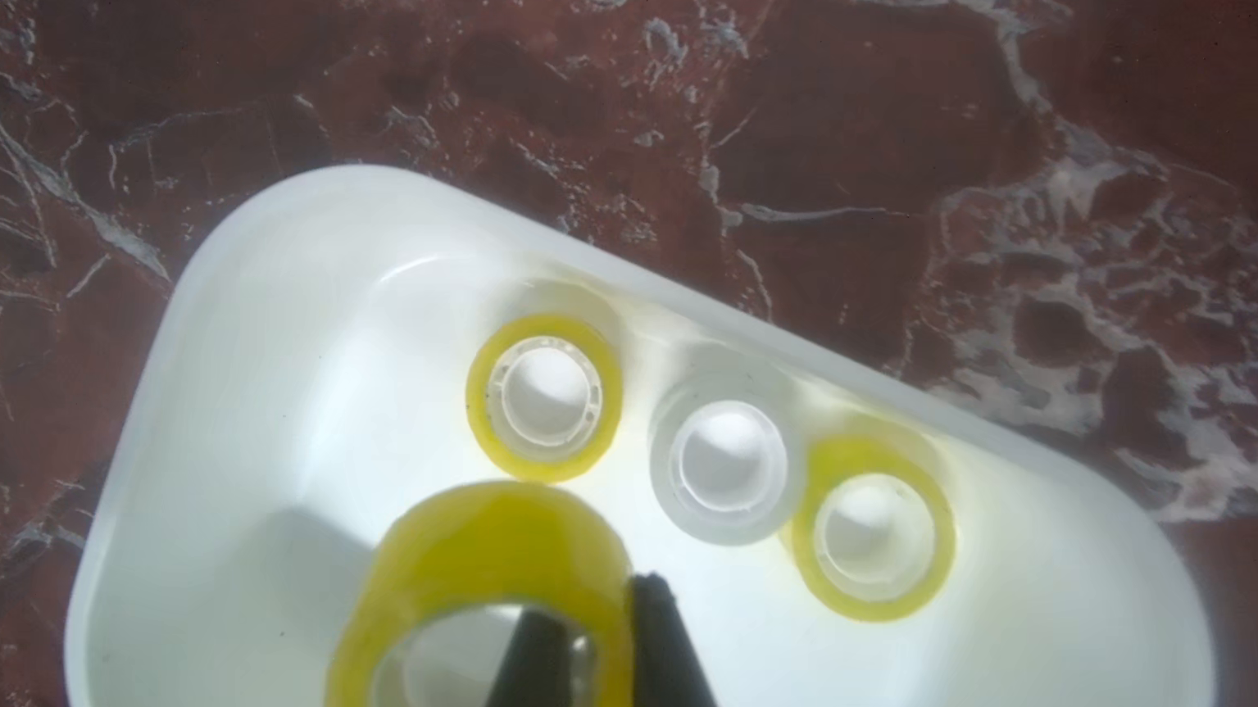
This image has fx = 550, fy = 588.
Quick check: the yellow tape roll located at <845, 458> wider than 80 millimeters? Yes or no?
No
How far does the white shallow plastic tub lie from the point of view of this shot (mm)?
Roughly 188 millimeters
